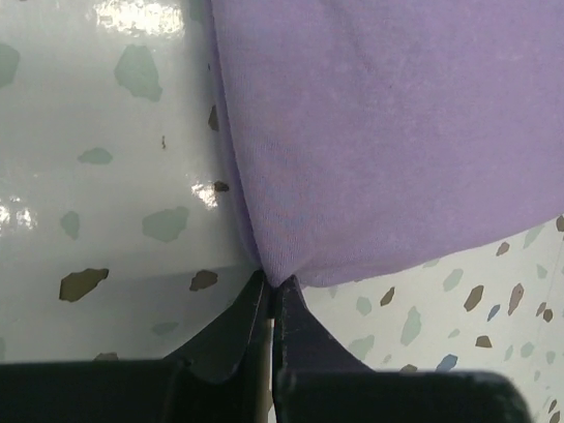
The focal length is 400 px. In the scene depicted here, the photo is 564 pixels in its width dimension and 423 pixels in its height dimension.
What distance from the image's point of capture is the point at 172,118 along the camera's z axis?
0.404ft

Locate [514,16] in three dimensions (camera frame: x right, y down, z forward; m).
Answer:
(0.098, -0.082, 0.164)

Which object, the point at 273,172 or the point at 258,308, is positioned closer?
the point at 258,308

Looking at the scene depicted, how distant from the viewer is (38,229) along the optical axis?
4.58 inches

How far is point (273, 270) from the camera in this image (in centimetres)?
13.7

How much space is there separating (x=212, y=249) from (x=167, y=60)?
0.204 feet

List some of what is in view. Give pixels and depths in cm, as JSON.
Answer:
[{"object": "cloth", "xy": [414, 118], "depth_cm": 15.6}]

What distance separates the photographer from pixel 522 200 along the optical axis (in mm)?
196

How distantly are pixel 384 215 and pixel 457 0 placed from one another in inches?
3.39

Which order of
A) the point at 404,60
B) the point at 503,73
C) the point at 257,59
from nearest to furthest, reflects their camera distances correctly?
the point at 257,59
the point at 404,60
the point at 503,73

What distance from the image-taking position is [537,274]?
9.33 inches

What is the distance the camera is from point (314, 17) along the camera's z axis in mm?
128

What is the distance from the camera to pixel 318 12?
128 millimetres

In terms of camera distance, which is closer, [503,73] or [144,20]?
[144,20]

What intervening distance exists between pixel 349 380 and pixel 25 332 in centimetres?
12.5

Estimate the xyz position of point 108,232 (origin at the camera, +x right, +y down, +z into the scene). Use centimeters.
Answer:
(-5.3, 0.6, 12.5)

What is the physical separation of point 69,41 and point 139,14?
0.76 inches

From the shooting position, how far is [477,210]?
0.183 m
